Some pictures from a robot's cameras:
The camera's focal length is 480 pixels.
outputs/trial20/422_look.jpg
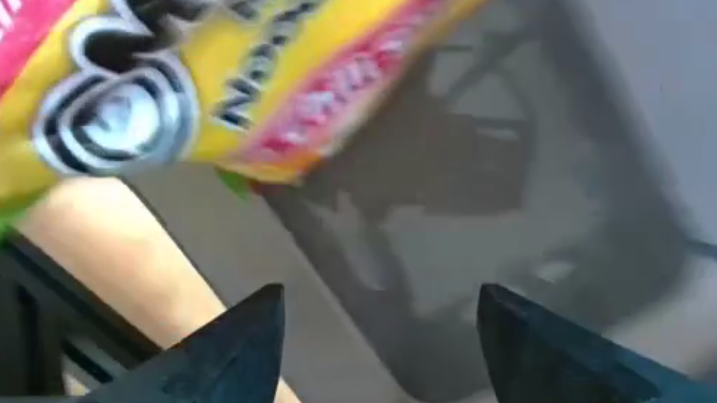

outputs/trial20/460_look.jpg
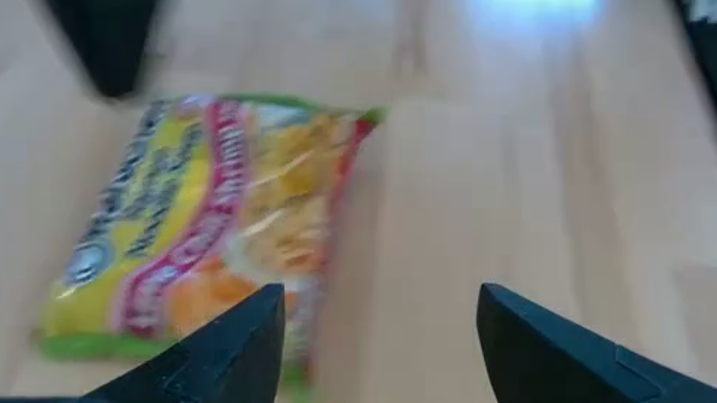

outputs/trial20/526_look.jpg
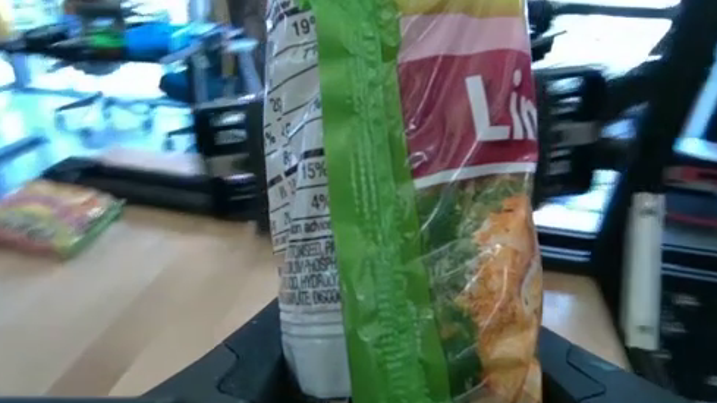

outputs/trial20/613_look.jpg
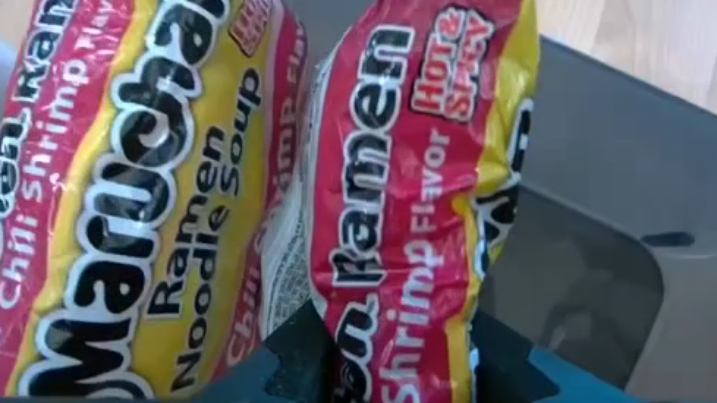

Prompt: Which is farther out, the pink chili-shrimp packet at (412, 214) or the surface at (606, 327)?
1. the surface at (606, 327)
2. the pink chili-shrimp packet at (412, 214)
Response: 1

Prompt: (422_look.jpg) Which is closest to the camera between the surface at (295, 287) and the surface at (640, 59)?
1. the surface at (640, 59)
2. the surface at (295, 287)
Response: 1

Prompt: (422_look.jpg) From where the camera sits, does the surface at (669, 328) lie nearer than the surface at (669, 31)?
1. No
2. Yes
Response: 1

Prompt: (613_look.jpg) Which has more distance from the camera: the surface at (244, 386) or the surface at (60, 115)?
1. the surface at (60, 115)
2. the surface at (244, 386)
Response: 1

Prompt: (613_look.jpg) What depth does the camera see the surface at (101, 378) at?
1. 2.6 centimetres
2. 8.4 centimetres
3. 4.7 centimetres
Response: 2

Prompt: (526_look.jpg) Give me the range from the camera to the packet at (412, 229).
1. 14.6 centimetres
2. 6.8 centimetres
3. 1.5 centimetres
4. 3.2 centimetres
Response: 2

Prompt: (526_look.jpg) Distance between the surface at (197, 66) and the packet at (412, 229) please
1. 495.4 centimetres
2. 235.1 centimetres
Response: 2

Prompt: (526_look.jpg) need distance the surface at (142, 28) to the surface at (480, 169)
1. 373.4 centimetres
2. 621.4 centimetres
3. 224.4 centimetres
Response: 3

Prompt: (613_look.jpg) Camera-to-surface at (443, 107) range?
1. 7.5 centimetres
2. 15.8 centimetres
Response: 1

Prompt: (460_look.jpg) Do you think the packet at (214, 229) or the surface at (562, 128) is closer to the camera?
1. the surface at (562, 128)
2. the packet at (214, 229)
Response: 2

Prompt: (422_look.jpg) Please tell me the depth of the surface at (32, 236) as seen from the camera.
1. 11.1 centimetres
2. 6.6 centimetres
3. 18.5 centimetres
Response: 3

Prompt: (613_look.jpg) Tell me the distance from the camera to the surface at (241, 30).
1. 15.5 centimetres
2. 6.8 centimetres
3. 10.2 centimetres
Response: 3

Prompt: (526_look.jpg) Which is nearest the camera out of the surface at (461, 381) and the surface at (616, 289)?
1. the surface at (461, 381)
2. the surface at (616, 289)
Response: 1

